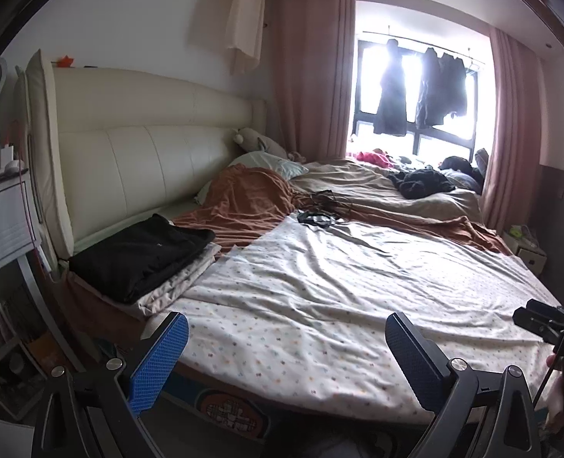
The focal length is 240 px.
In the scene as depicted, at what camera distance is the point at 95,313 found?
0.393m

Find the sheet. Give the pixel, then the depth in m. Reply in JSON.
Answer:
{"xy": [341, 285], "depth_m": 0.542}

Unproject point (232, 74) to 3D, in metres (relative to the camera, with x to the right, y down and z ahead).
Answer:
(-0.406, -1.291, 1.635)

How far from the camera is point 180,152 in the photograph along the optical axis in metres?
1.062

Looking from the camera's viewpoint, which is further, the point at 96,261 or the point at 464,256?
the point at 464,256

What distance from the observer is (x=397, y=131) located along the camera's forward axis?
199.9 centimetres

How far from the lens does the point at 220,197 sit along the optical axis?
108.6 cm

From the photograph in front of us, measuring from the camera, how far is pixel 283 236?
0.817 meters

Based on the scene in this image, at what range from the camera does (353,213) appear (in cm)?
113.8

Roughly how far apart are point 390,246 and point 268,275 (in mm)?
510

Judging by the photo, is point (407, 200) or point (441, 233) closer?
point (441, 233)

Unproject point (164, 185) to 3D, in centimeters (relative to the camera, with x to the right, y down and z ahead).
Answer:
(-53.6, -20.5, 97.6)

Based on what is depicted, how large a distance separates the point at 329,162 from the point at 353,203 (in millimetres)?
720

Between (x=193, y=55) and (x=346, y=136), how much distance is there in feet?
4.282

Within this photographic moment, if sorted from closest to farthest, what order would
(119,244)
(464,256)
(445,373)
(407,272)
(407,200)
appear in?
(445,373)
(119,244)
(407,272)
(464,256)
(407,200)

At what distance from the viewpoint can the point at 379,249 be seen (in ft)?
2.587

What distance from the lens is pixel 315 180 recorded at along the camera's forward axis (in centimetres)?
149.8

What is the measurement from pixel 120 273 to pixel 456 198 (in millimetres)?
1747
